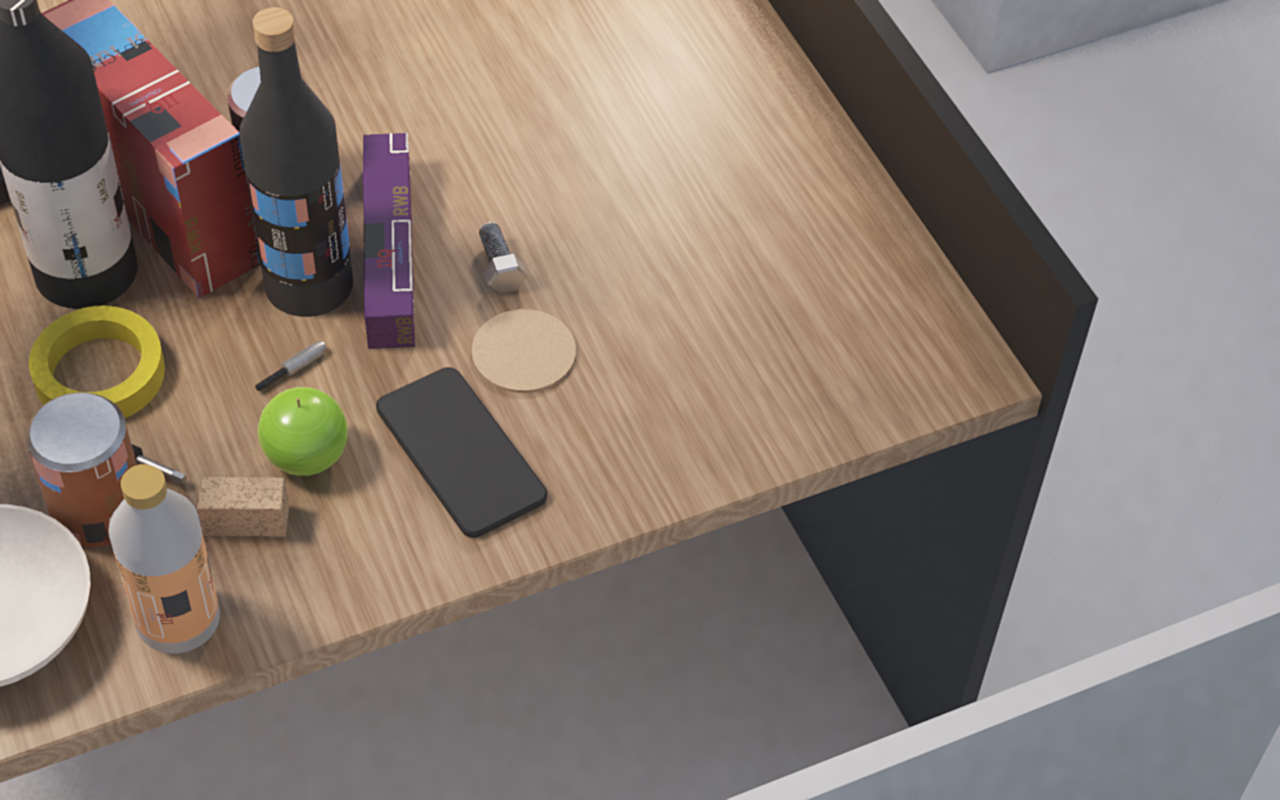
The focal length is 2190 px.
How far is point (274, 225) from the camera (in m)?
1.768
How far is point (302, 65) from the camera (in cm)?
204.1
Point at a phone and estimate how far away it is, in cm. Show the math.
Location: (461, 452)
Endpoints: (424, 477), (498, 425)
Apparent size = √((498 − 424)² + (477 − 425)²) = 90 px
True size ≈ 7.7 cm
Distance from the camera = focal length × true size / apparent size = 2190 × 7.7 / 90 = 187.4 cm
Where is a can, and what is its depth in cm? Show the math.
Location: (81, 462)
Endpoints: (66, 395), (105, 545)
Apparent size = √((105 − 66)² + (545 − 395)²) = 155 px
True size ≈ 12.4 cm
Distance from the camera = focal length × true size / apparent size = 2190 × 12.4 / 155 = 175.2 cm
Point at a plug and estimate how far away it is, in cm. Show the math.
Location: (295, 363)
Endpoints: (256, 388), (324, 344)
Apparent size = √((324 − 256)² + (388 − 344)²) = 81 px
True size ≈ 6.8 cm
Distance from the camera = focal length × true size / apparent size = 2190 × 6.8 / 81 = 183.9 cm
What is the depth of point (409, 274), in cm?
183.1
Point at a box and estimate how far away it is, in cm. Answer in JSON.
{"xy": [388, 242], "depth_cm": 185.2}
